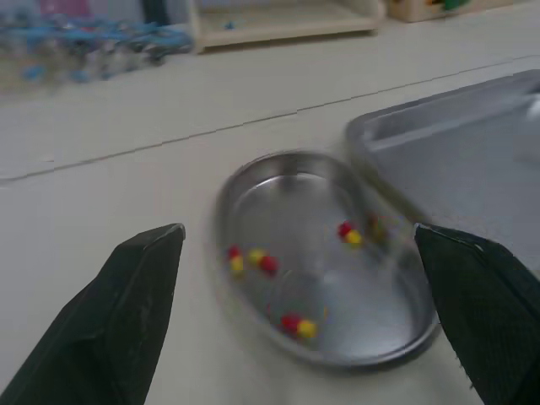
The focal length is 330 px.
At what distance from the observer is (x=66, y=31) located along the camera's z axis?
41.9 centimetres

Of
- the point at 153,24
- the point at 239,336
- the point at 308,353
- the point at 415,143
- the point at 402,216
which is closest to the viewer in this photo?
the point at 308,353

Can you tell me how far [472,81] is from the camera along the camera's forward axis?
0.402 m

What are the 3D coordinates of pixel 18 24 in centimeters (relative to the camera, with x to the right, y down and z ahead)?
(-31.1, -22.2, 40.5)

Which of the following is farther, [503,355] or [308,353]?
[308,353]

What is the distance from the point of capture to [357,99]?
37.3 cm

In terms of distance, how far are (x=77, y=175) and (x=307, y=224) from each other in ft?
0.689

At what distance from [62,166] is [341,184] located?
0.252 m

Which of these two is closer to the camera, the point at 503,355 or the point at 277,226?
the point at 503,355

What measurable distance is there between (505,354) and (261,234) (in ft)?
0.576

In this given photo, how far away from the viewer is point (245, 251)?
220mm

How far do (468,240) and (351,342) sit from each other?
116 mm

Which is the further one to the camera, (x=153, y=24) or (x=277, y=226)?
(x=153, y=24)

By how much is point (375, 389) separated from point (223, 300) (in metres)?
0.093

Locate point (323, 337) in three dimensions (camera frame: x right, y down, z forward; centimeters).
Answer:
(2.8, 7.2, 17.7)

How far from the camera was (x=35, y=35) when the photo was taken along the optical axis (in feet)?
1.299

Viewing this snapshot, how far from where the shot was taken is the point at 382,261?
0.705ft

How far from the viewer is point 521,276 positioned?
0.065 m

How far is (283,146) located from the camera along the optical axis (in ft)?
1.016

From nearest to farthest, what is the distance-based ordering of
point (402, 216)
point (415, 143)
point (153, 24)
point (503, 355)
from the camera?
point (503, 355), point (402, 216), point (415, 143), point (153, 24)

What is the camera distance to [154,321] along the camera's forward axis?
2.93 inches

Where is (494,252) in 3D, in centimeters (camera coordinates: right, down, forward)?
(4.9, 1.1, 7.2)

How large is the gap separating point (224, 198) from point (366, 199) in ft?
0.333
